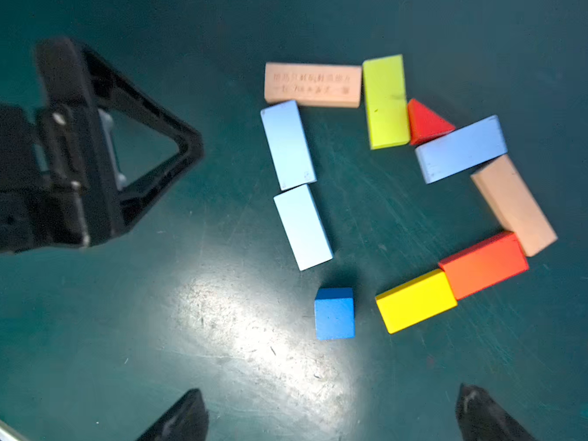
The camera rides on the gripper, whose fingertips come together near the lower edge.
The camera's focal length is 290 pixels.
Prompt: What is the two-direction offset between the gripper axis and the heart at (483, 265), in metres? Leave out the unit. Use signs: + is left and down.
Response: -0.116, 0.022

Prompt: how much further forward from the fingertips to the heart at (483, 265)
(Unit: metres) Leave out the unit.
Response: 0.138

